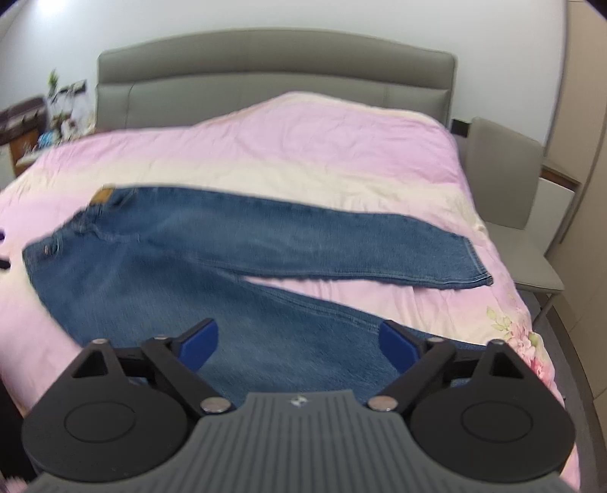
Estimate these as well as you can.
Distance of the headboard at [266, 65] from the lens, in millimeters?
About 1069 mm.
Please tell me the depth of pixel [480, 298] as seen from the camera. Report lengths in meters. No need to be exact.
About 0.42 m.
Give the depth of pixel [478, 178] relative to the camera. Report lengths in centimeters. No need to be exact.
About 94 cm.
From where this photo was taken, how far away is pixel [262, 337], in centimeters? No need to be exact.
About 36 cm.
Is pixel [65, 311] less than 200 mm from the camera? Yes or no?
No.
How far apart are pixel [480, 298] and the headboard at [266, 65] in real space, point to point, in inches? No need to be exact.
About 49 in.
